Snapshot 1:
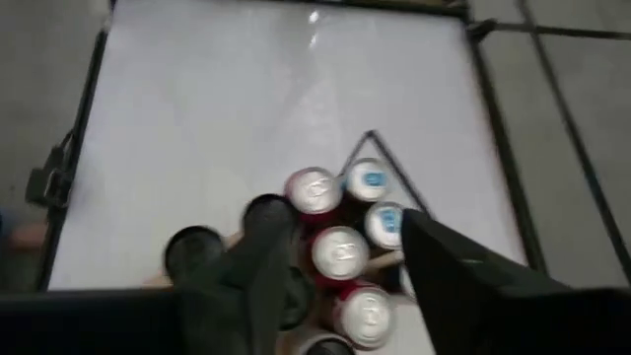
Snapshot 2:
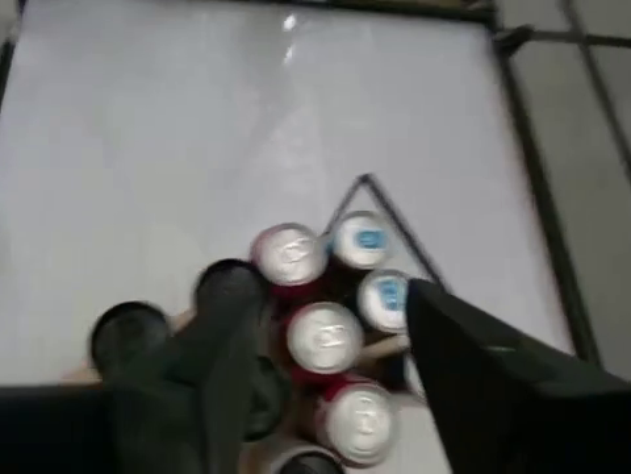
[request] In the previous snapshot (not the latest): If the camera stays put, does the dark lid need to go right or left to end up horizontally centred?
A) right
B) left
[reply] A
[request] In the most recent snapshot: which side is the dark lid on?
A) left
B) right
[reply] A
